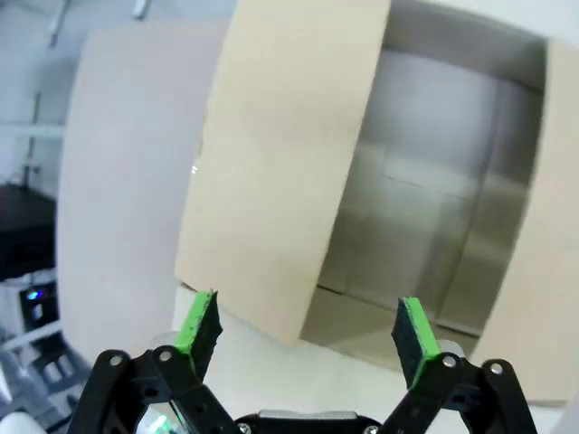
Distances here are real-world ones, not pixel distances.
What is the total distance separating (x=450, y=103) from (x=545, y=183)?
0.487 ft

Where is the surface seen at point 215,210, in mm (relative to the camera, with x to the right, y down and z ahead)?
(-53, -8, 234)

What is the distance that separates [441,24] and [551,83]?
95 millimetres

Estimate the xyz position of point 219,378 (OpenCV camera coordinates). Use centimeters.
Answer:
(-6.0, 13.3, 25.3)

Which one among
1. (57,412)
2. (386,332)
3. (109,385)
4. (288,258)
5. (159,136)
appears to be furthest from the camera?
(57,412)

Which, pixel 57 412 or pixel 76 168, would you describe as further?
pixel 57 412

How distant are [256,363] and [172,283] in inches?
7.98

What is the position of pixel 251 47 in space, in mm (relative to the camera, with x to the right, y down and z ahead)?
(-27, -123, 208)

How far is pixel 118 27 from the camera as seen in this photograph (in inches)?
15.22

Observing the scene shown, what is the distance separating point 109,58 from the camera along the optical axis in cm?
39.7

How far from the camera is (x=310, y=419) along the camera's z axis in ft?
0.256

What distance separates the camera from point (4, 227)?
1.064 m

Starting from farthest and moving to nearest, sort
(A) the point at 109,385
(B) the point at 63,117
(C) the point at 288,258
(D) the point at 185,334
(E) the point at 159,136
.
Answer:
(B) the point at 63,117
(E) the point at 159,136
(C) the point at 288,258
(D) the point at 185,334
(A) the point at 109,385

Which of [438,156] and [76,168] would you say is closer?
[438,156]

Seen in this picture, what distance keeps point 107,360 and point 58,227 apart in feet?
1.729

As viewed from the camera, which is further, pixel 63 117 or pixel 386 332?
pixel 63 117

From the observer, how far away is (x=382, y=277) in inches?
11.99

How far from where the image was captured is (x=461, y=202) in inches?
10.65

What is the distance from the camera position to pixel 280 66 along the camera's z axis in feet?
0.646

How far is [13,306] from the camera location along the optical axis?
5.590 ft

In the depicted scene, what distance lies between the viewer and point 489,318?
163 millimetres

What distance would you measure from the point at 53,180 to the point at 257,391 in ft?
6.935

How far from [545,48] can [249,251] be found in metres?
0.255
